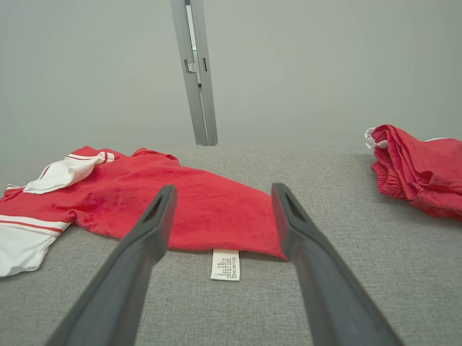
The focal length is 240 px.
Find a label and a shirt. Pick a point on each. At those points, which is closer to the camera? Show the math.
Label: pixel (225, 264), depth ≈ 22.0 cm
Shirt: pixel (196, 202), depth ≈ 26.3 cm
Depths: 22.0 < 26.3
Answer: label
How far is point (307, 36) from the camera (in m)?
0.60
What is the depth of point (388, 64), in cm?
60.7
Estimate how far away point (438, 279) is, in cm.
18.8
